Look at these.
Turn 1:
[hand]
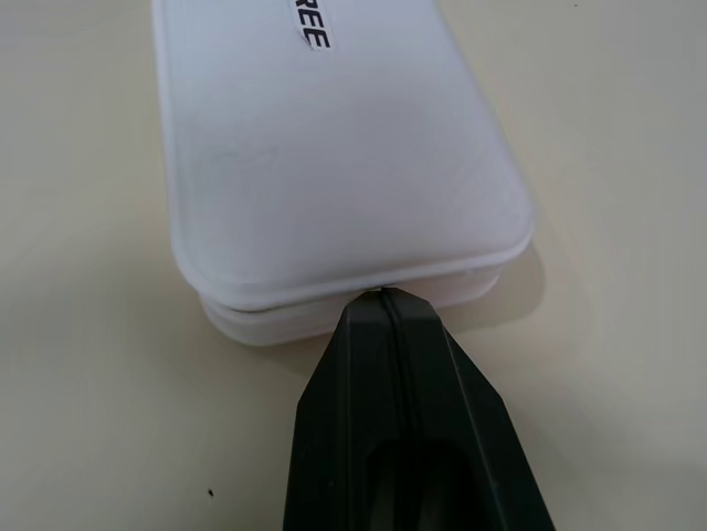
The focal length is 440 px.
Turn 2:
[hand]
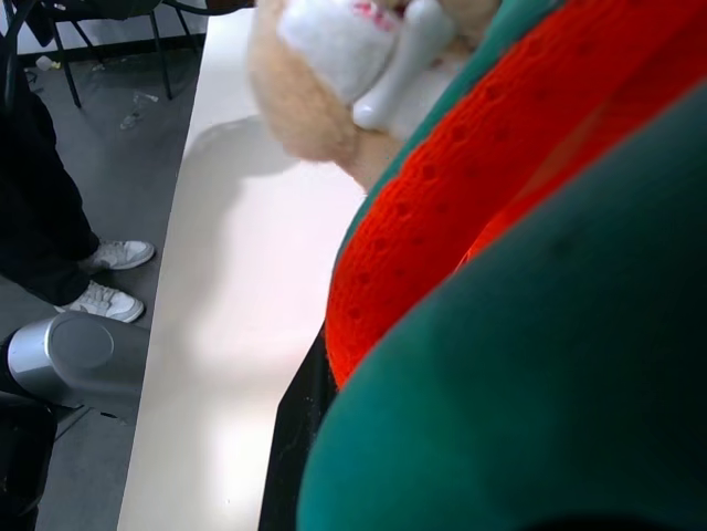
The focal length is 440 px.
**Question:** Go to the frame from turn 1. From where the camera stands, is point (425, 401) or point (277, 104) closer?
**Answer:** point (425, 401)

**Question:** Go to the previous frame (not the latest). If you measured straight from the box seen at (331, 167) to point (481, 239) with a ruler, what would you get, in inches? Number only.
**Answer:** 1.4

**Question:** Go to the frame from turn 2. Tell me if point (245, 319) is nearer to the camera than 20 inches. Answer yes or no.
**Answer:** Yes.

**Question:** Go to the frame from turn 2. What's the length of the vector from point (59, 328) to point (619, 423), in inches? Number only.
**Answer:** 16.3

